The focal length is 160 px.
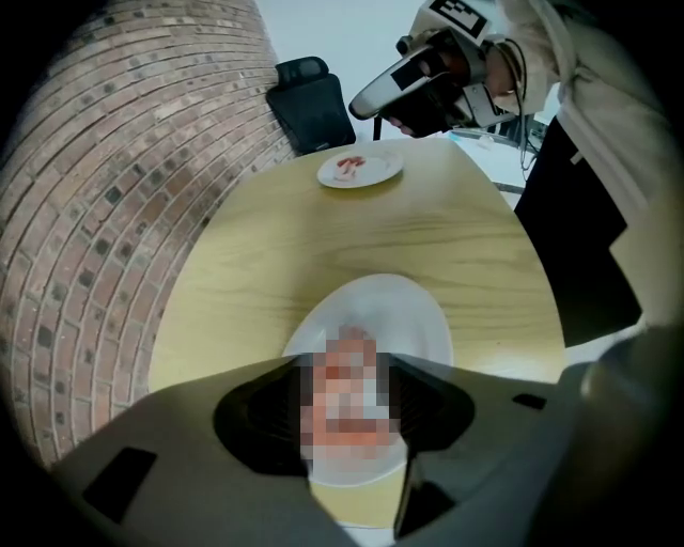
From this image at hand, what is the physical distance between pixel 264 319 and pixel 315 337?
69 mm

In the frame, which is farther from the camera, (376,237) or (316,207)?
(316,207)

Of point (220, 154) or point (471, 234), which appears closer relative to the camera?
point (471, 234)

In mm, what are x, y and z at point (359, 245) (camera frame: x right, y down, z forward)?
(19, -32, 178)

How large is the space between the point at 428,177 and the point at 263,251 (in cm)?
27.5

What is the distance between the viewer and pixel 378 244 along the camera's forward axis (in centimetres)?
17.3

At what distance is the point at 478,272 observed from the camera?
12.9 centimetres

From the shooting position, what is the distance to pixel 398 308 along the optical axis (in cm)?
12.6

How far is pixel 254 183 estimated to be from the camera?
0.366 metres

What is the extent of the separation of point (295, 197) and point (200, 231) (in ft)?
1.502

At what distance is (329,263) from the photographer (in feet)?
0.578

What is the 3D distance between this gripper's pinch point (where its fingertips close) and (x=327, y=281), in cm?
7.5

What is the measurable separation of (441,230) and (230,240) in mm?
334

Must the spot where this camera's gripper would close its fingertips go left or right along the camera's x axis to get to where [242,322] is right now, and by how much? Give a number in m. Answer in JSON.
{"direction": "left", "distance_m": 0.128}

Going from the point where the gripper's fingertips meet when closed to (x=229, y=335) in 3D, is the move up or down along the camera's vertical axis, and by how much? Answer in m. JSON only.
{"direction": "down", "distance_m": 0.022}

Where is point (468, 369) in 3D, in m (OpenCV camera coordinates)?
(0.098, 0.075, 0.095)

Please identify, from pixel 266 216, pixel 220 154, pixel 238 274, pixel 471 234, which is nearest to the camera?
pixel 471 234

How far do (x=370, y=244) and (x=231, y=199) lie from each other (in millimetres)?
421

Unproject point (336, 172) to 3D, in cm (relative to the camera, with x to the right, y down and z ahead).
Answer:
(-1.3, -18.4, 26.2)

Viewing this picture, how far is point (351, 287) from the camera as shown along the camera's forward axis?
0.454 feet

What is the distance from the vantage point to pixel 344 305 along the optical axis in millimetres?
136

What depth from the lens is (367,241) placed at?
178 millimetres

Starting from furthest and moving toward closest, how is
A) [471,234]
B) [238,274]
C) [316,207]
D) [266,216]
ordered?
[266,216]
[316,207]
[238,274]
[471,234]

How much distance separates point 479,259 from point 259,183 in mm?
475

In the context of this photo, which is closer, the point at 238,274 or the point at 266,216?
the point at 238,274

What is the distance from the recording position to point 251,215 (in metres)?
0.278

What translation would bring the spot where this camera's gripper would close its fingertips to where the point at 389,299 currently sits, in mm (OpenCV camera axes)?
(31, -32, 20)
